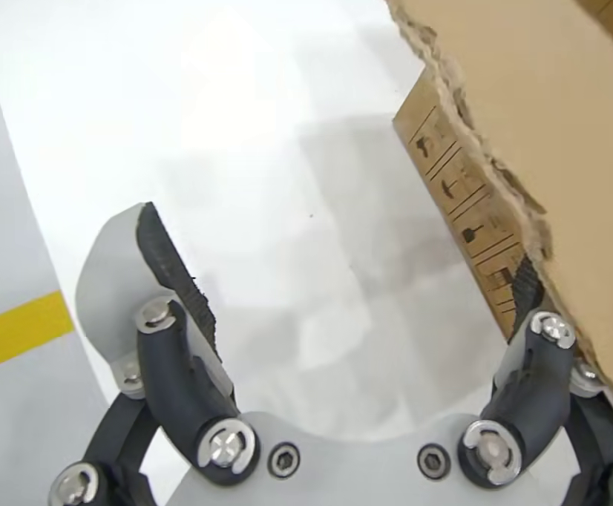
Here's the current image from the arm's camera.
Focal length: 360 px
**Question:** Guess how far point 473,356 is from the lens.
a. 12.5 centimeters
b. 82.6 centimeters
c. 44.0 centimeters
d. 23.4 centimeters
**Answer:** d.

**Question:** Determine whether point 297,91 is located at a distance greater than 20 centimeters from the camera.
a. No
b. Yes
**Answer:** b.

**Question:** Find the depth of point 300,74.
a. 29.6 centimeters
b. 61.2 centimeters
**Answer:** a.

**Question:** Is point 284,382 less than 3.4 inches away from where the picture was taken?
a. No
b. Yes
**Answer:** a.

